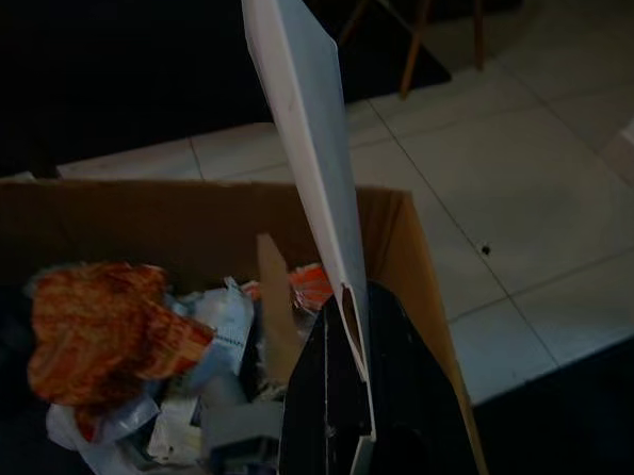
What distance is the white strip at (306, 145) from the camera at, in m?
Around 0.074 m
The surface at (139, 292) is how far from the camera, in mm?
Around 350 mm
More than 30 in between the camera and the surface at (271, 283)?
No
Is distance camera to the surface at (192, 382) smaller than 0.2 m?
No
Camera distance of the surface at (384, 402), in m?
Around 0.066 m
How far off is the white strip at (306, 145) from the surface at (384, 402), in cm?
Around 4.3 cm
